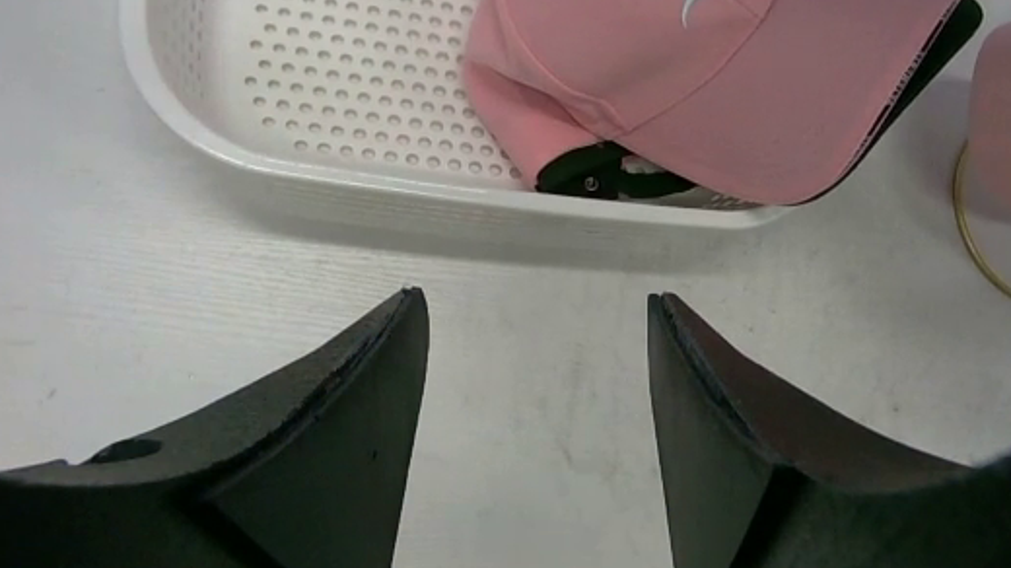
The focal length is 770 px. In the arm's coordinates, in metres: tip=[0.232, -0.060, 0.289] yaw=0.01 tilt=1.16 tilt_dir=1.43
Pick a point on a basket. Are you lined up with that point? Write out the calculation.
Basket: at (199, 72)
Going straight down, the gripper lands at: (395, 372)
Error right in the image ≈ -0.111 m
Error up in the image ≈ 0.146 m
Image right, in the arm's axes = (cos(yaw), sin(yaw)) = (cos(0.01), sin(0.01)) = (1.000, 0.010)
Image up, in the arm's axes = (-sin(yaw), cos(yaw)) = (-0.010, 1.000)
Move = error right × image right + error up × image up = -0.111 × (1.000, 0.010) + 0.146 × (-0.010, 1.000) = (-0.112, 0.145) m
Goal = tip + move = (0.232, -0.060) + (-0.112, 0.145) = (0.120, 0.085) m
Distance to move = √((-0.112)² + 0.145²) = 0.183 m
Lined up (within 0.02 m)? 0.183 ≥ 0.02, so no
